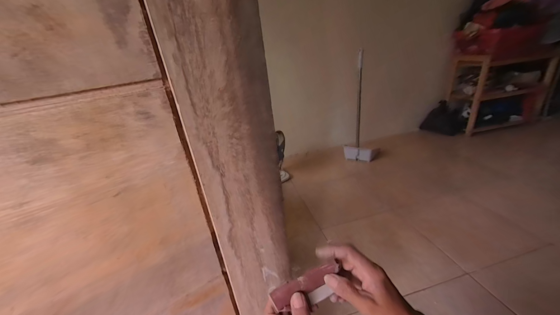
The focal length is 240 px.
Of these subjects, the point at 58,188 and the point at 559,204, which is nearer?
the point at 58,188

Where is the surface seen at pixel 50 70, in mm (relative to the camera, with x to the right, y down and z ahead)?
(-180, -68, 188)

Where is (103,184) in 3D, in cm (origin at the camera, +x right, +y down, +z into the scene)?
(-16.9, 2.6, 23.0)

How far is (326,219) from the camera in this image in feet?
3.983

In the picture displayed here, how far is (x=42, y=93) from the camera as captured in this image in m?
0.189

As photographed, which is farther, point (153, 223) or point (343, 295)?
point (343, 295)

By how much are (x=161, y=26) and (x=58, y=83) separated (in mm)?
95

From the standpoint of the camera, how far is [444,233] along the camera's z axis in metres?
1.033

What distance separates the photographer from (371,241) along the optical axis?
3.379 ft

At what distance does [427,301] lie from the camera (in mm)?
790

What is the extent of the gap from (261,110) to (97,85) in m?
0.167

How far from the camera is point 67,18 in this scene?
0.185 meters

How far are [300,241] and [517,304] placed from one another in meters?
0.777

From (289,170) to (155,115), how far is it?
1.702 m

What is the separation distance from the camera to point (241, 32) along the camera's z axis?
0.263 meters

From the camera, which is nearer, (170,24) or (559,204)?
(170,24)

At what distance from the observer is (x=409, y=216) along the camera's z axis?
114.3cm

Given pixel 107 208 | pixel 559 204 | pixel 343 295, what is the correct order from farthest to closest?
pixel 559 204
pixel 343 295
pixel 107 208

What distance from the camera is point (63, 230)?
0.733ft

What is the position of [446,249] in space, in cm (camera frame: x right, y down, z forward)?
(66.6, 36.6, 95.8)

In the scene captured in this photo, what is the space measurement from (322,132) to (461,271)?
1.498m

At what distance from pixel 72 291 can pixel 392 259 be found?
101.0 centimetres

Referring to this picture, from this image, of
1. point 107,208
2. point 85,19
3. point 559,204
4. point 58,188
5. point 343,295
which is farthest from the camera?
point 559,204
